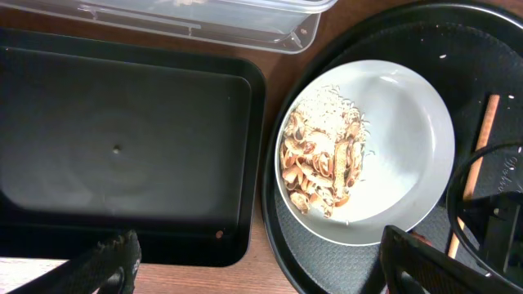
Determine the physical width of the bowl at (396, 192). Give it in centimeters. 18.5
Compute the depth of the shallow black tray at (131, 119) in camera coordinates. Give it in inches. 9.9
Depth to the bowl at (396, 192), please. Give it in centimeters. 28.9
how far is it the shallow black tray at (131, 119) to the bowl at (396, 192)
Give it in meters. 0.284
